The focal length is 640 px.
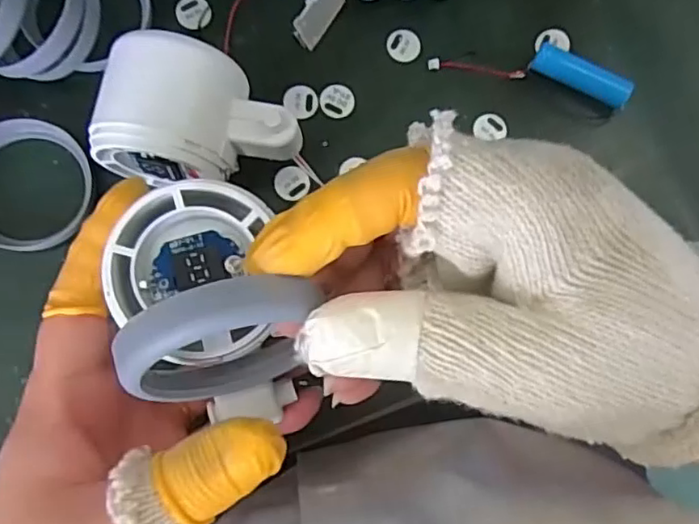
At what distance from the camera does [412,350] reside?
163mm

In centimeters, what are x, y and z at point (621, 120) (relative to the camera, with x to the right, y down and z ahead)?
(14.1, -7.3, 32.6)

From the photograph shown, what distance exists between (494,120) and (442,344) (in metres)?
0.193

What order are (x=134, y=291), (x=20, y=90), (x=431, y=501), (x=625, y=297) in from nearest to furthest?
(x=625, y=297), (x=134, y=291), (x=431, y=501), (x=20, y=90)

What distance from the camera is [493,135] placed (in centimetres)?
31.9

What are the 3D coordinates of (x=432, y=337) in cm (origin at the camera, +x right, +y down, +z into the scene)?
(2.1, 1.9, 15.9)

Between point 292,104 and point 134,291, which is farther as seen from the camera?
point 292,104

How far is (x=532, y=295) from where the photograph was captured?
0.164 m

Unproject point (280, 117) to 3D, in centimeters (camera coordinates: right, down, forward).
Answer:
(-2.8, -5.9, 26.2)

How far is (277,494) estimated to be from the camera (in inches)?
11.56

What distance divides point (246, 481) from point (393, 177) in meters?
0.097

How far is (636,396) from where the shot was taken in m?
0.160

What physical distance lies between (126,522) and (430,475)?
0.144 metres

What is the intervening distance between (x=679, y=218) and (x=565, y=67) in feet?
0.323

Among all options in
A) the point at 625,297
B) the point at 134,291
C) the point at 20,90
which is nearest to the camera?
the point at 625,297

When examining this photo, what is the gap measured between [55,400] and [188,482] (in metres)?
0.054

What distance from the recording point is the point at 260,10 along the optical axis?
321mm

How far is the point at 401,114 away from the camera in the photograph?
0.315 meters

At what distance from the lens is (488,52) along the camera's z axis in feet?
1.063

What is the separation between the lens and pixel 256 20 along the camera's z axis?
0.321 metres

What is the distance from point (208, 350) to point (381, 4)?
0.703 ft

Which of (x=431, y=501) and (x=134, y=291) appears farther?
(x=431, y=501)

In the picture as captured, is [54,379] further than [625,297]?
Yes
